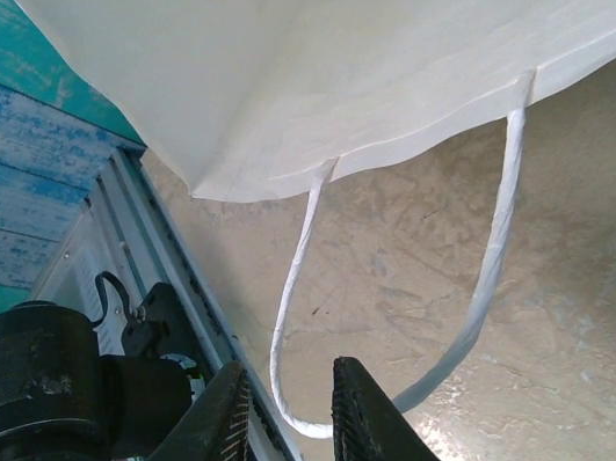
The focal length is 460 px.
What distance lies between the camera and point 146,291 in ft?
1.292

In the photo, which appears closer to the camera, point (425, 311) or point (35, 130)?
point (425, 311)

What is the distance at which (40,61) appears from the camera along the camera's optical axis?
416 mm

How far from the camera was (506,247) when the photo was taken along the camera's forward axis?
0.210 m

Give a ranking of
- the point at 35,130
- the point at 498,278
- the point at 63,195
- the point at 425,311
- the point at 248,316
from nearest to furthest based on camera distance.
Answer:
the point at 498,278, the point at 425,311, the point at 248,316, the point at 35,130, the point at 63,195

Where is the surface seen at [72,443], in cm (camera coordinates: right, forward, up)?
(-11.6, 21.7, -10.5)

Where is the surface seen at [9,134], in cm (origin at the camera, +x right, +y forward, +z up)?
(-30.2, 44.0, 9.7)

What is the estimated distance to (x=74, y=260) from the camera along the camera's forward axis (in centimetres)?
50.3

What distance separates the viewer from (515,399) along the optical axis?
194mm

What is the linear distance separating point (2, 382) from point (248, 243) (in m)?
0.169

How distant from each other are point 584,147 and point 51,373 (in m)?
0.270

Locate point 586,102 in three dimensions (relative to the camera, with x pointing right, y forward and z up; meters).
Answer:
(0.124, 0.207, 0.057)

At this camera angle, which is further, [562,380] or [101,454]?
[101,454]

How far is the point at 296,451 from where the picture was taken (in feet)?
0.841

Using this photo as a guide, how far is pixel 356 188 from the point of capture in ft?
0.908

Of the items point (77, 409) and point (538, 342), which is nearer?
point (538, 342)

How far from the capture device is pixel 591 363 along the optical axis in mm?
181

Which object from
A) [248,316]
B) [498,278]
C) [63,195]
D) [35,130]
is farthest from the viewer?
[63,195]

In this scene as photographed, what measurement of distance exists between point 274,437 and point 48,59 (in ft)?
1.302

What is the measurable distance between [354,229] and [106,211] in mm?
329

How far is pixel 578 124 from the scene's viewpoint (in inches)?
8.16

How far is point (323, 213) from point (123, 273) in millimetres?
238

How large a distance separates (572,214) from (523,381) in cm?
7.4
